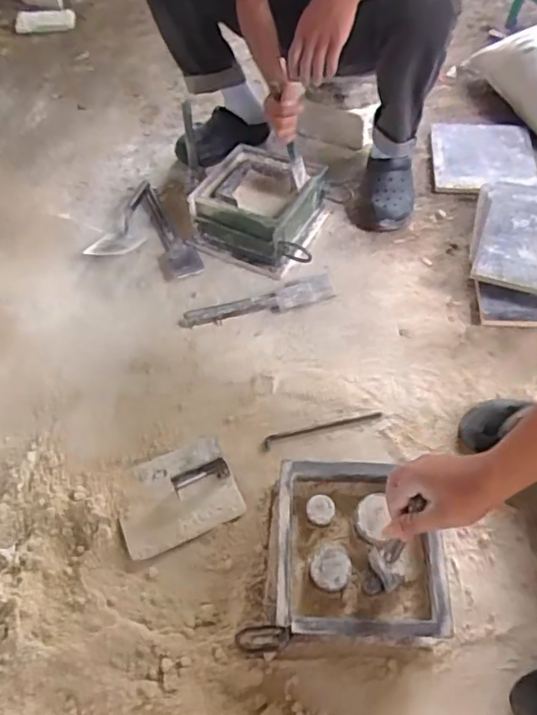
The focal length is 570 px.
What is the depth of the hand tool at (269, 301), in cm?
121.0
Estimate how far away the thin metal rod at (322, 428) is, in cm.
108.0
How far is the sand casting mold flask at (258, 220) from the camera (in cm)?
129.4
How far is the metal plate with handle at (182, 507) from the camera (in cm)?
98.7
